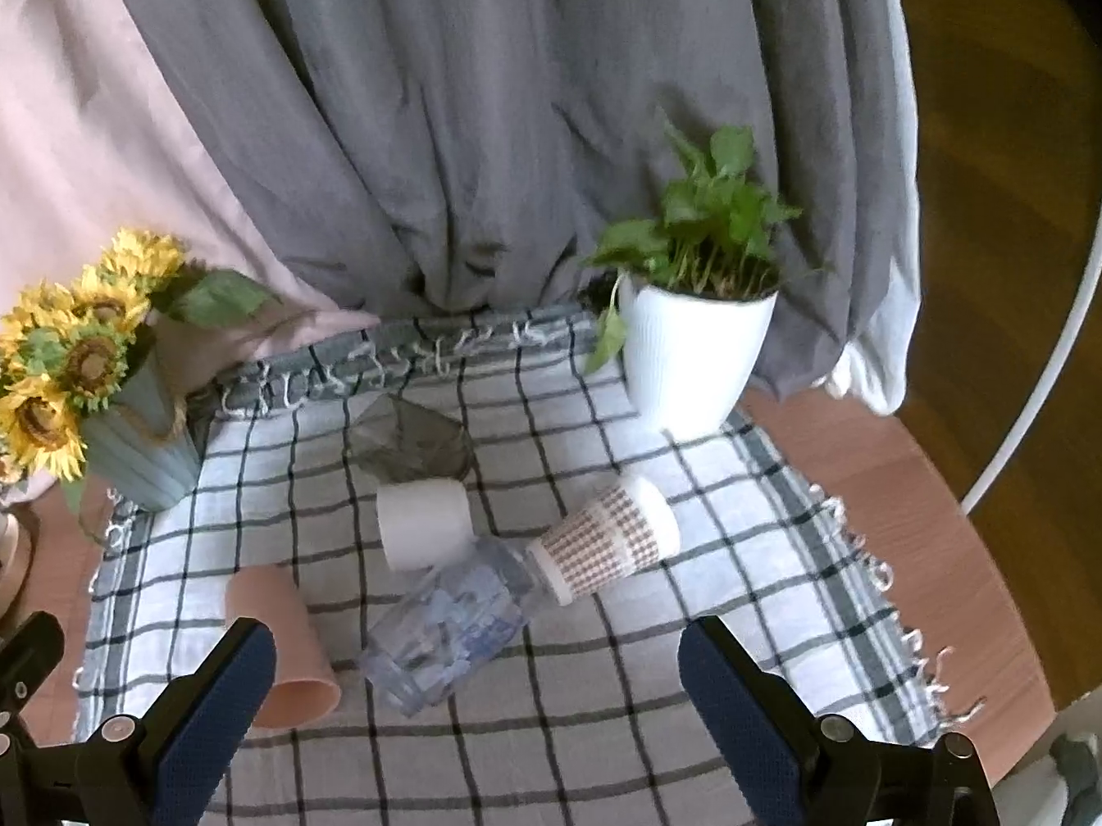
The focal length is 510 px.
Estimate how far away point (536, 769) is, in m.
0.293
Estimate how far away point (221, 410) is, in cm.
56.5
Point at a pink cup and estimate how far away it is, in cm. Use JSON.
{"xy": [261, 593], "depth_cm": 33.9}
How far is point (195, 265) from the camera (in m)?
0.438
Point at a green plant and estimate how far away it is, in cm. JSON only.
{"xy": [708, 242], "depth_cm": 37.1}
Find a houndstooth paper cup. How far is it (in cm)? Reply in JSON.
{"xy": [626, 530], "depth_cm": 33.7}
